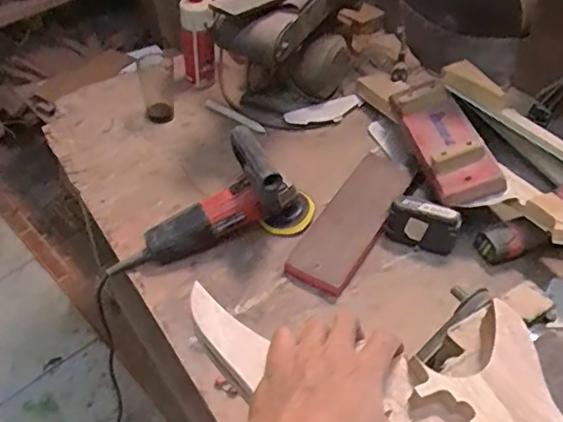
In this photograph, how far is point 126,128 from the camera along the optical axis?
1.125m

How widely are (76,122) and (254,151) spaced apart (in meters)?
0.499

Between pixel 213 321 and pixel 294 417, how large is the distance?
123 mm

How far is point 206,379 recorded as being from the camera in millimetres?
763

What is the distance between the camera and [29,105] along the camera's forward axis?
1928 millimetres

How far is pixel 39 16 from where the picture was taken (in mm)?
1944

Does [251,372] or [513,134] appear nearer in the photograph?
[251,372]

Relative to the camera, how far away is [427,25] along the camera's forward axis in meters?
1.296

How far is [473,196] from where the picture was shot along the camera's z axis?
0.896 m

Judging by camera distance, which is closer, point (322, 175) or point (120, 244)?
point (120, 244)

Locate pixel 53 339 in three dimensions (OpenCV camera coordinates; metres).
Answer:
(-0.636, 0.359, 1.599)

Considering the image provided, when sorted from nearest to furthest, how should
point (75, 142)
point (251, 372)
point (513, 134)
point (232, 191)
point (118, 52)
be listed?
1. point (251, 372)
2. point (232, 191)
3. point (513, 134)
4. point (75, 142)
5. point (118, 52)

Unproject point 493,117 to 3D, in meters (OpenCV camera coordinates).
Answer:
(0.363, -0.161, 1.013)

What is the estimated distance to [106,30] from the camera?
85.55 inches

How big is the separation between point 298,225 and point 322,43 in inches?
15.13

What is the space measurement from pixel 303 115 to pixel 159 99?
291mm

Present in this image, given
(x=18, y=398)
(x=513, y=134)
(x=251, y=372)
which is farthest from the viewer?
(x=18, y=398)

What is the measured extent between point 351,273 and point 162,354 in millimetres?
735

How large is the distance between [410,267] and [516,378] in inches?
18.46

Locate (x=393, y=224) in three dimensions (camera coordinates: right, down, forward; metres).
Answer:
(0.176, 0.021, 0.923)

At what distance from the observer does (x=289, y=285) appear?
87.4 centimetres

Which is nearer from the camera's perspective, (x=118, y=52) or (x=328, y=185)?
(x=328, y=185)

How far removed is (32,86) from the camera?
1867 millimetres
